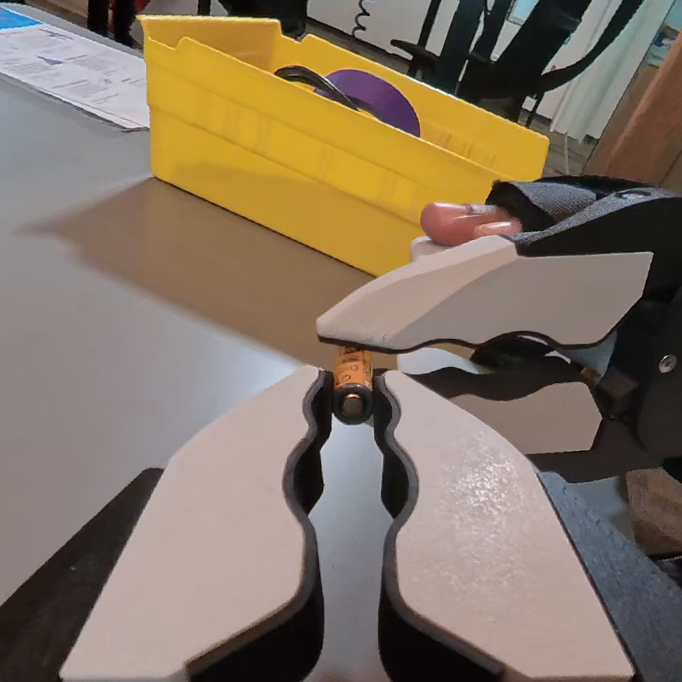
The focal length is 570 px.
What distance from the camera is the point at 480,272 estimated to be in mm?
148

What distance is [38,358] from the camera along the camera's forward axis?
0.261 metres

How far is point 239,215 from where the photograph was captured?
451 millimetres

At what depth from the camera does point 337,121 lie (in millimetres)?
384

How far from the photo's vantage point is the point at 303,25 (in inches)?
153.34

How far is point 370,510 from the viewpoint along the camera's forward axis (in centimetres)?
23.9

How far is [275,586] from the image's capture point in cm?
7.1

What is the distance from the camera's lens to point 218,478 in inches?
3.59
